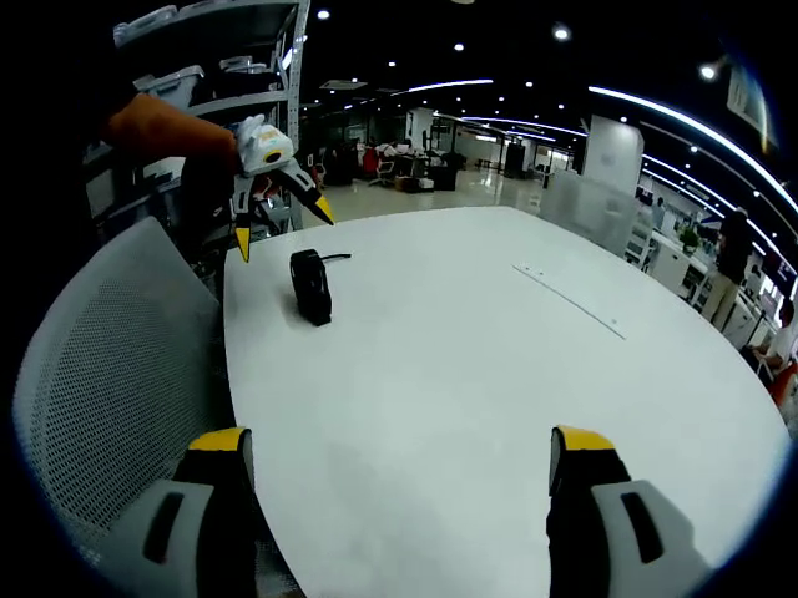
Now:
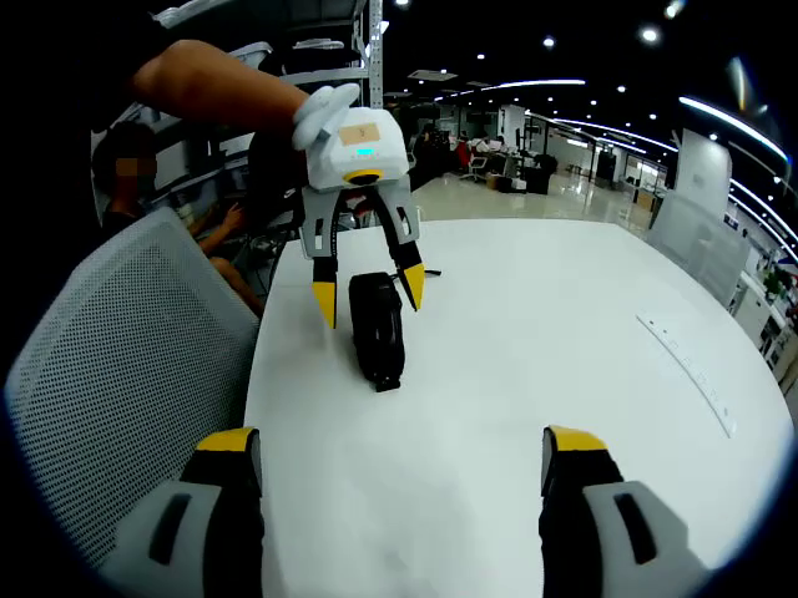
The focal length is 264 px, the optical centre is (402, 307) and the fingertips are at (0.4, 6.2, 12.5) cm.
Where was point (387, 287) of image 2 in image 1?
[315, 255]
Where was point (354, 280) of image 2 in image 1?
[293, 256]
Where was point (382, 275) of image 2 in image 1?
[311, 251]
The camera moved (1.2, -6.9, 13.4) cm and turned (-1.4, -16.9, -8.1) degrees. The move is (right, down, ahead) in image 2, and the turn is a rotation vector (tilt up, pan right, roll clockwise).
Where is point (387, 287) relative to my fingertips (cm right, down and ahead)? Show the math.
Match in image 1: (315, 255)
Lens distortion: too large to triangulate
Depth ≈ 22.9 cm
Right of the camera = (x - centre x) × depth / focal length = (387 - 402) × 22.9 / 264 = -1.3 cm
Down from the camera = (y - centre y) × depth / focal length = (287 - 307) × 22.9 / 264 = -1.7 cm
From the fingertips = (right, down, depth) - fingertips = (-1.3, -1.7, 22.9) - (0.4, 6.2, 12.5) = (-1.7, -7.9, 10.4) cm
Is that point where the fingertips would close? no
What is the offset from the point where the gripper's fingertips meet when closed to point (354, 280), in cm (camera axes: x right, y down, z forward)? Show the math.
Match in image 1: (293, 256)
Lens distortion: too large to triangulate
Depth ≈ 23.7 cm
Right of the camera = (x - centre x) × depth / focal length = (354 - 402) × 23.7 / 264 = -4.3 cm
Down from the camera = (y - centre y) × depth / focal length = (280 - 307) × 23.7 / 264 = -2.4 cm
From the fingertips = (right, down, depth) - fingertips = (-4.3, -2.4, 23.7) - (0.4, 6.2, 12.5) = (-4.7, -8.6, 11.2) cm
Is that point where the fingertips would close? no
